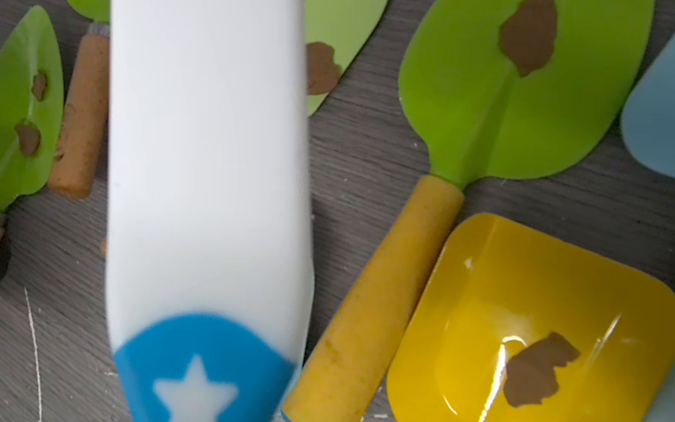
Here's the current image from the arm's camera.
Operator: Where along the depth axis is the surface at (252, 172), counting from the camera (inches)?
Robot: 3 inches
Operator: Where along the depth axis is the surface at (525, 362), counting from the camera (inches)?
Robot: 8 inches
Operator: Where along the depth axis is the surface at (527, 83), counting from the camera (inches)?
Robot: 8 inches
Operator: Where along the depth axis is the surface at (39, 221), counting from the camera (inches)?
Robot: 10 inches
